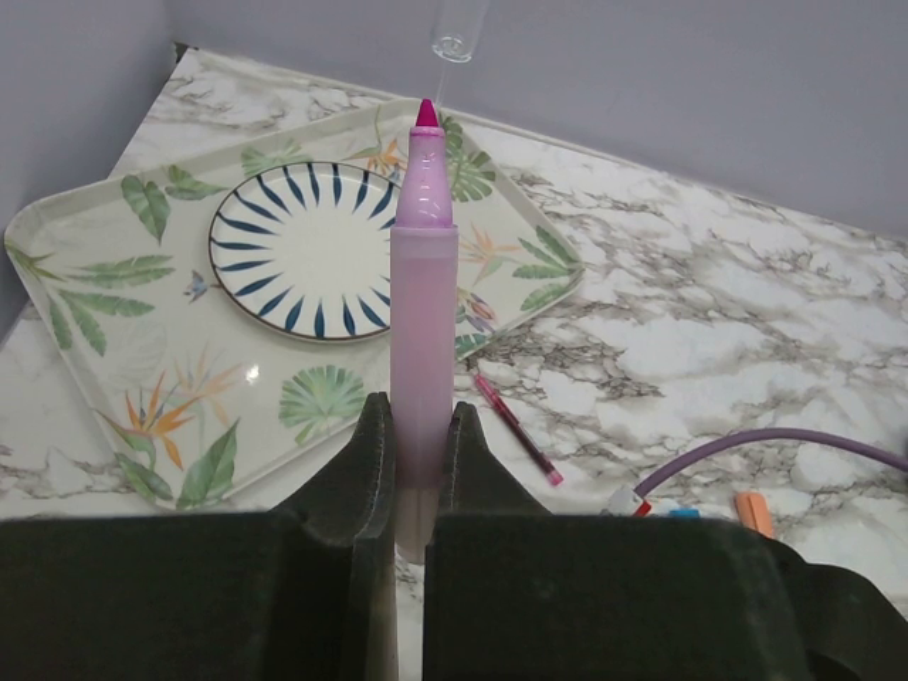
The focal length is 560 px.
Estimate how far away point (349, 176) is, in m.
0.550
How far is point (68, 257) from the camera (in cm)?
45.2
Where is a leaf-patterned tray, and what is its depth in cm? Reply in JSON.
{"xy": [206, 400], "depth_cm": 42.1}
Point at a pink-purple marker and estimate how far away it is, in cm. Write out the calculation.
Pixel: (423, 233)
Endpoints: (392, 331), (454, 331)
Size in the image = 454 − 392 = 62 px
Actual size ≈ 1.4 cm
Distance = focal length × actual size ÷ size in the image = 560 × 1.4 ÷ 62 = 12.6 cm
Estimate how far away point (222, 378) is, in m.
0.432
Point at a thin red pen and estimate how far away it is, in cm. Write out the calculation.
Pixel: (541, 460)
Endpoints: (477, 377), (558, 482)
Size in the image = √((558 − 477)² + (482 − 377)²) = 133 px
Actual size ≈ 11.2 cm
Distance = focal length × actual size ÷ size in the image = 560 × 11.2 ÷ 133 = 47.2 cm
